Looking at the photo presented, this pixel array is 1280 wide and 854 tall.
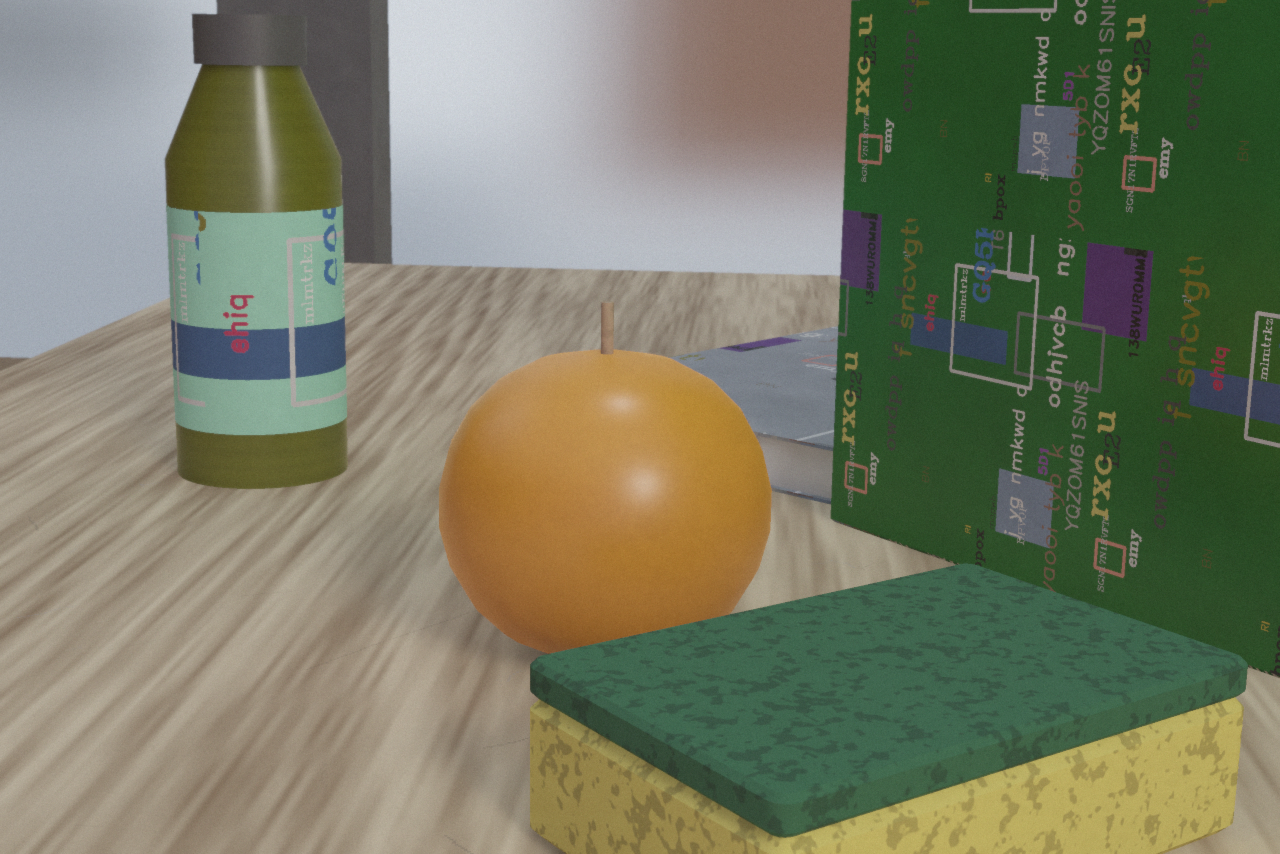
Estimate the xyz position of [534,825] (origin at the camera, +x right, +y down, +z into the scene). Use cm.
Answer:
(-1.6, 6.1, 27.2)

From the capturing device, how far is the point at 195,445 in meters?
0.481

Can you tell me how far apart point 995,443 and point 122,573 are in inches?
7.93

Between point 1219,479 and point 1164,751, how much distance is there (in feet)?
0.343

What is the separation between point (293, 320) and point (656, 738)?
260mm

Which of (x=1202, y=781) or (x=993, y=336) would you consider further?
(x=993, y=336)

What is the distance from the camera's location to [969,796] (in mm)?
240

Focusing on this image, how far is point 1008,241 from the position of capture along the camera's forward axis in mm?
393

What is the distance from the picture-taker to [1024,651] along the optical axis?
275 mm

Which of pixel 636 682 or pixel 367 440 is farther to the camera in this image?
pixel 367 440

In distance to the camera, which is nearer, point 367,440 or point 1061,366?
point 1061,366

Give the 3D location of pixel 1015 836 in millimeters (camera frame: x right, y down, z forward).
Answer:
(53, 57, 247)

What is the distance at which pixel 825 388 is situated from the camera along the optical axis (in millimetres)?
547

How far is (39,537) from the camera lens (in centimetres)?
43.0

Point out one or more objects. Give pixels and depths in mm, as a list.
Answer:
- bottle (256, 264): 466 mm

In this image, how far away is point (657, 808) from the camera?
243 mm

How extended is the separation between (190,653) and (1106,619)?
178mm

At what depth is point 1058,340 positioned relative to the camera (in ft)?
1.262
